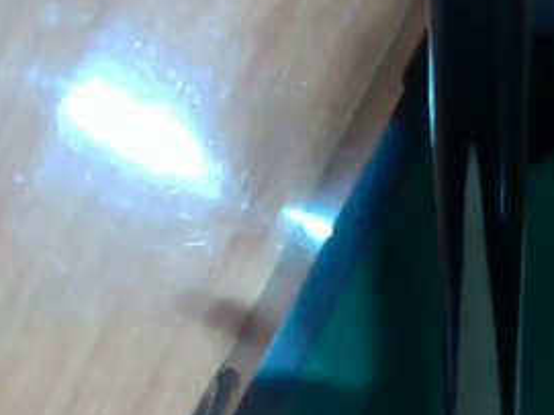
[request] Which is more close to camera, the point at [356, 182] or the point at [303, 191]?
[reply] That would be the point at [356, 182].
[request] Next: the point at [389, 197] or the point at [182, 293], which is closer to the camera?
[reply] The point at [389, 197] is closest.
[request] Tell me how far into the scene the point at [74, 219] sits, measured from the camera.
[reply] Roughly 11.4 inches from the viewpoint.
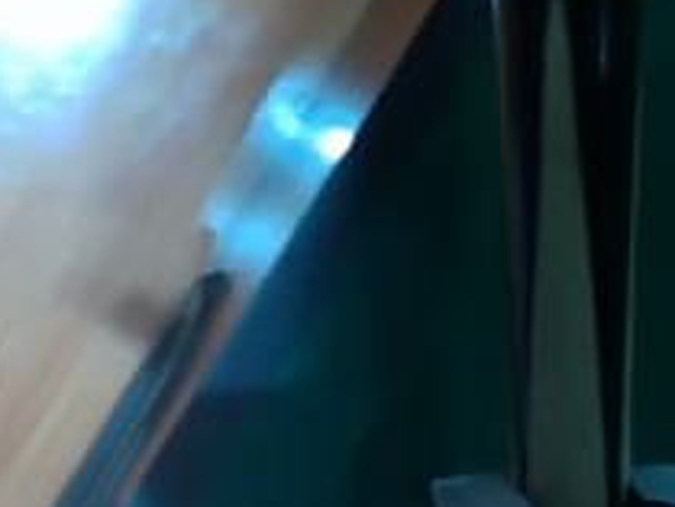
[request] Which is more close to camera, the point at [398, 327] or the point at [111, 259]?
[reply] That would be the point at [398, 327].
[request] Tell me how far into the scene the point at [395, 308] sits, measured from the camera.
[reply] Roughly 9.3 inches from the viewpoint.
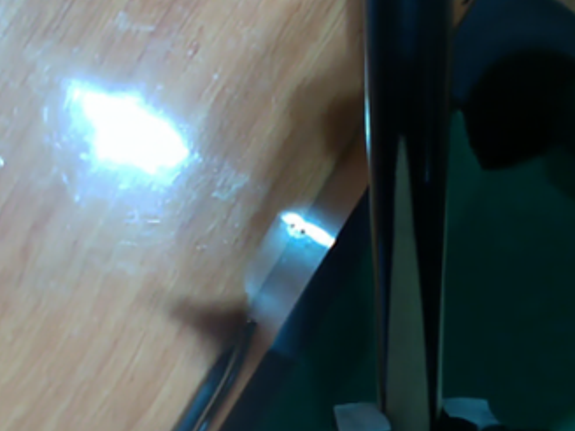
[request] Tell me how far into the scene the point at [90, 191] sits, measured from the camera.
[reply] Roughly 11.5 inches from the viewpoint.
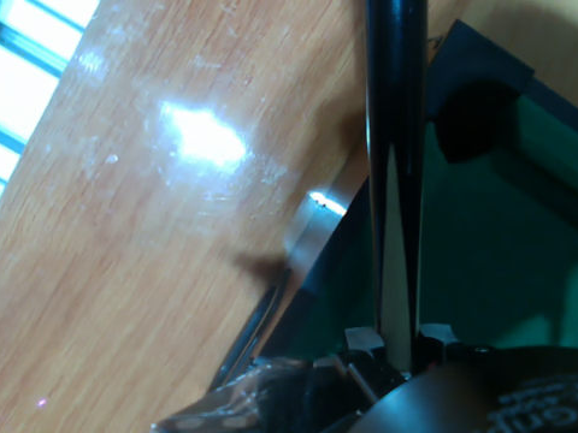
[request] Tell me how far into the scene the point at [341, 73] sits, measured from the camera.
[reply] Roughly 11.4 inches from the viewpoint.
